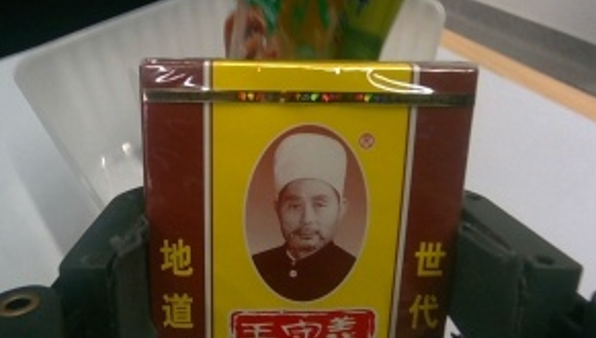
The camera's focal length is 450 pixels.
> What's the distance between the box located at (304,252) and point (107,183)? (Unit: cm) Digits only.
25.4
> Which sits further from the lens, point (111,62) or the box located at (304,252)?
point (111,62)
> From where this photo was taken, how far away is point (107,183)? (Unit: cm) Digits only.
29.7
> Is the distance from the camera to point (386,328) greater than the distance to point (70,285)? Return a boolean.
true
> I'm trying to figure out if point (185,11) or point (355,236) is closer to the camera. Which?
point (355,236)
> Report the depth value at point (386,85). (Unit: cm) Digits only.
7.7
> Length of the straight line joining point (185,11) and point (386,328)? (Unit: cm) Digits only.
27.2
